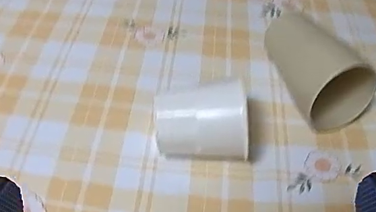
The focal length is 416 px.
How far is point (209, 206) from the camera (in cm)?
29.3
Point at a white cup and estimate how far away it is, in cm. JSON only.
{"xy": [202, 127], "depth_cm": 29.1}
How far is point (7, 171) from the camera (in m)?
0.301
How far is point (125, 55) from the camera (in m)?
0.413
